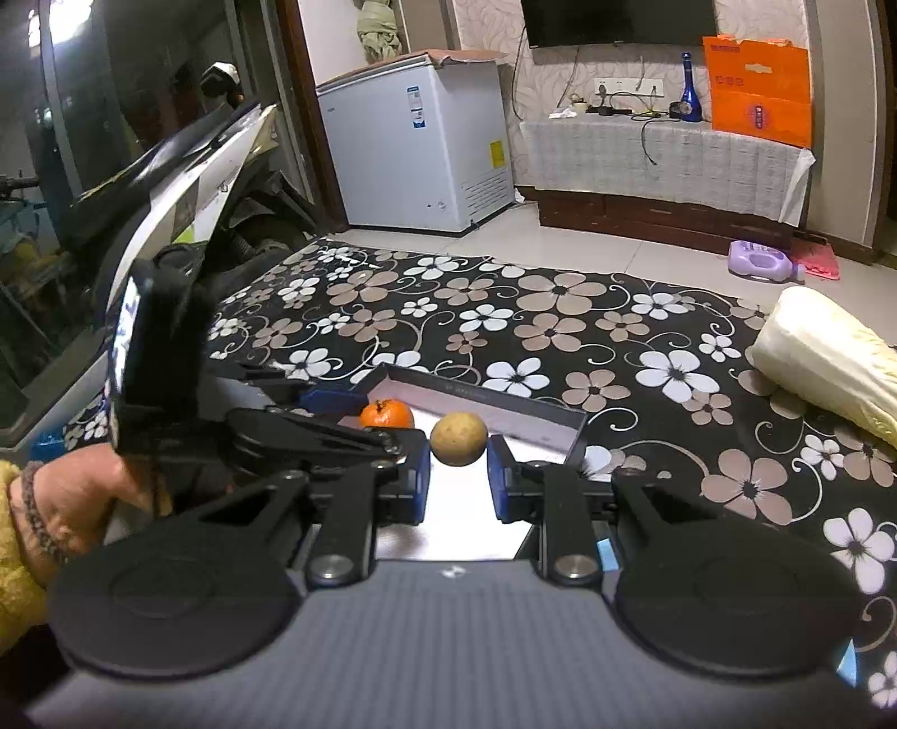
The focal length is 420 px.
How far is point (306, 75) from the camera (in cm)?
182.3
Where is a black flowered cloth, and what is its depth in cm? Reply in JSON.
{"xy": [655, 360], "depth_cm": 34.8}
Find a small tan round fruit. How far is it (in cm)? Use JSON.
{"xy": [459, 436], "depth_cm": 13.2}
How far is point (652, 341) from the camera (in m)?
0.373
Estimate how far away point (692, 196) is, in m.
1.374
